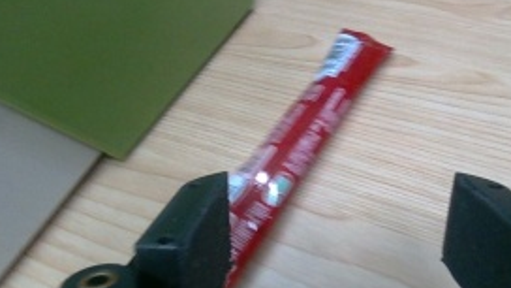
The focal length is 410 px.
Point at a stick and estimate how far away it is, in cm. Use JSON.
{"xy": [305, 138], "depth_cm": 15.2}
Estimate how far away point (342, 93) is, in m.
0.167
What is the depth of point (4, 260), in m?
0.128
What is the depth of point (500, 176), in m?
0.150
